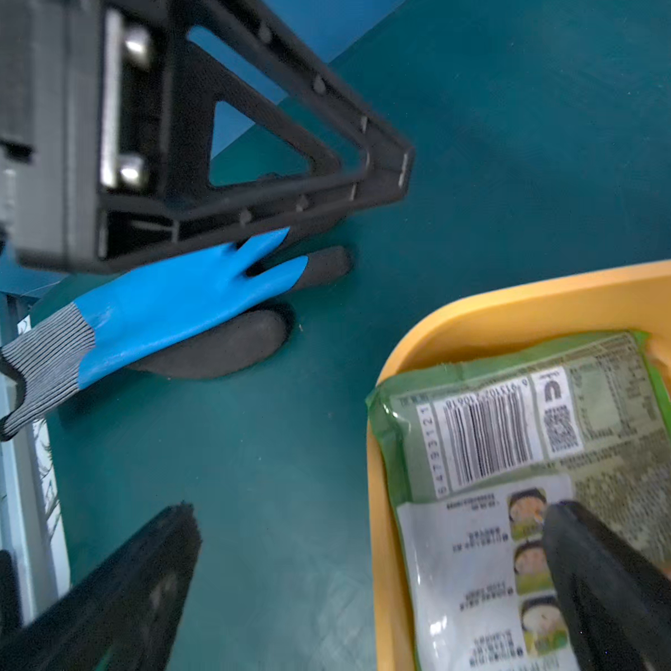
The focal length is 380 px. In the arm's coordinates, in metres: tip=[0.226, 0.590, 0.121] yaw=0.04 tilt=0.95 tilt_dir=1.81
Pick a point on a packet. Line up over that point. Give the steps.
Packet: pixel (506, 434)
Going straight down, the gripper lands at: (396, 529)
Error right in the picture ≈ 0.041 m
Error up in the picture ≈ 0.029 m
Picture right, in the arm's axes = (cos(yaw), sin(yaw)) = (cos(0.04), sin(0.04)) = (0.999, 0.040)
Picture up, in the arm's axes = (-sin(yaw), cos(yaw)) = (-0.040, 0.999)
Move = error right × picture right + error up × picture up = 0.041 × (0.999, 0.040) + 0.029 × (-0.040, 0.999) = (0.040, 0.031) m
Goal = tip + move = (0.226, 0.590) + (0.040, 0.031) = (0.266, 0.621) m
Length of the move = √(0.040² + 0.031²) = 0.051 m
Lined up before moving (within 0.02 m)? 0.051 ≥ 0.02, so no
